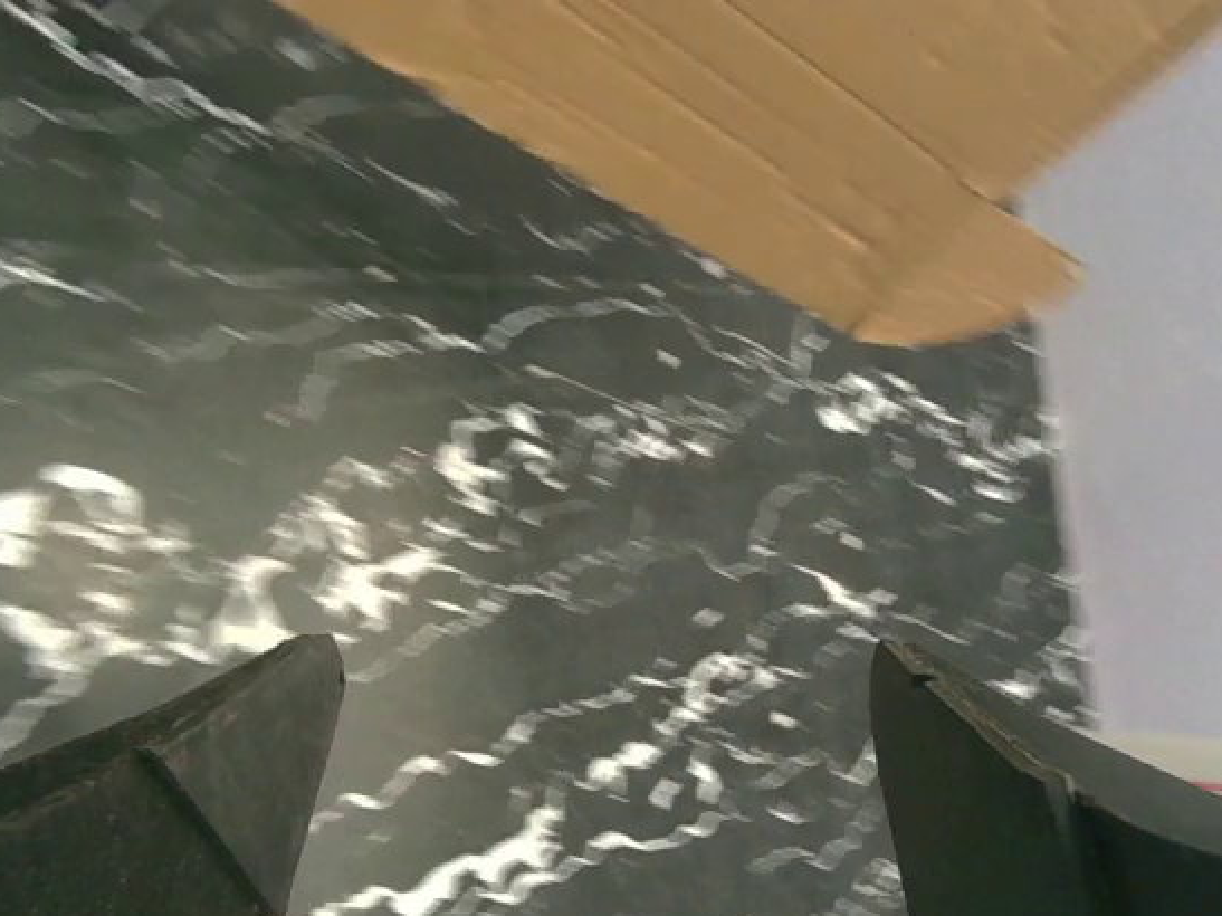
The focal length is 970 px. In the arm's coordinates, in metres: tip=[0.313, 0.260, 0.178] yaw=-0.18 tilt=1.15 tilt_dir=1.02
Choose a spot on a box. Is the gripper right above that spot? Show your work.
Box: pixel (827, 132)
Spot straight below the gripper: (250, 676)
Gap right in the picture ≈ 0.076 m
Gap up in the picture ≈ 0.124 m
Picture right, in the arm's axes = (cos(yaw), sin(yaw)) = (cos(-0.18), sin(-0.18)) = (0.984, -0.179)
Picture up, in the arm's axes = (-sin(yaw), cos(yaw)) = (0.179, 0.984)
Move = gap right · picture right + gap up · picture up = 0.076 · (0.984, -0.179) + 0.124 · (0.179, 0.984) = (0.097, 0.108) m
Target = tip + move = (0.313, 0.260) + (0.097, 0.108) = (0.410, 0.368) m
Distance to move = √(0.097² + 0.108²) = 0.145 m
Lined up (within 0.02 m)? 0.145 ≥ 0.02, so no
